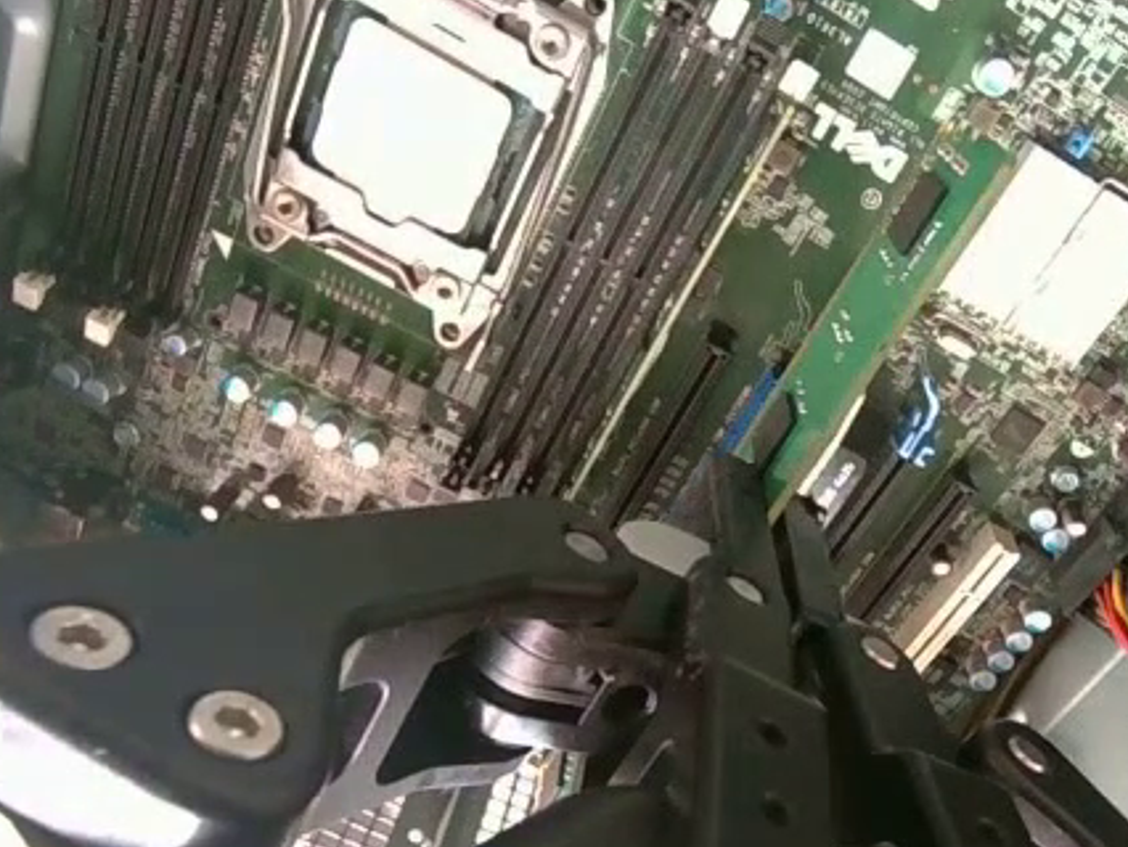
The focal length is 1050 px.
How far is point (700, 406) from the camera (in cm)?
29.5
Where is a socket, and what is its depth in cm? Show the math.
Location: (403, 125)
Opposite edges: (265, 104), (561, 174)
Span in the image = sqrt((561 - 265)**2 + (174 - 104)**2) = 304 px
Real span ~ 7.7 cm
Depth = focal length * real span / span in the image = 1050 * 7.7 / 304 = 26.6 cm
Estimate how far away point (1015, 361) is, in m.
0.289
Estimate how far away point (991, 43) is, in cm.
24.8
